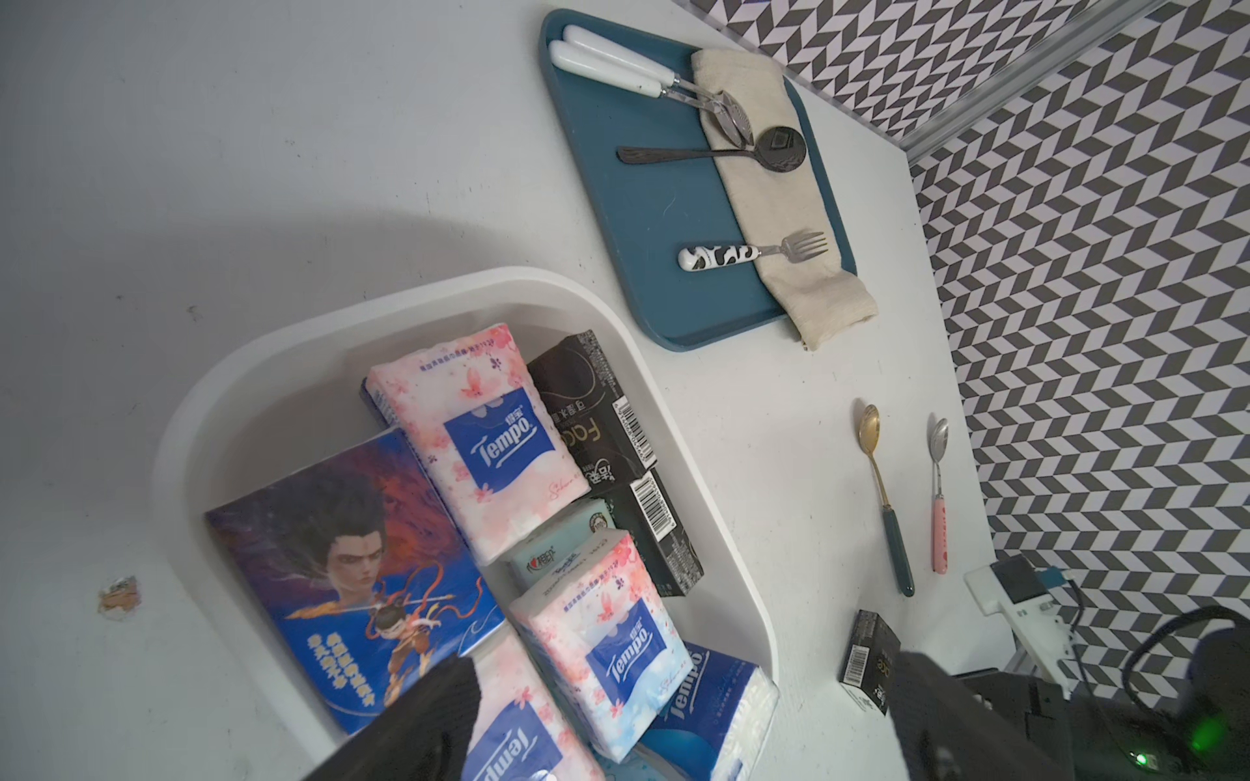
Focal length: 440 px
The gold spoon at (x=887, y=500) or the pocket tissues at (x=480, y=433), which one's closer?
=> pocket tissues
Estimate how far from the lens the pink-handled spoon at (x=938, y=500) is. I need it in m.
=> 0.510
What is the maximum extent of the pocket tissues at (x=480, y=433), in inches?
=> 2.9
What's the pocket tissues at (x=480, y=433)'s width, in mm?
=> 48
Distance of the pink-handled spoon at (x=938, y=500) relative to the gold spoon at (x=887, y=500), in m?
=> 0.129
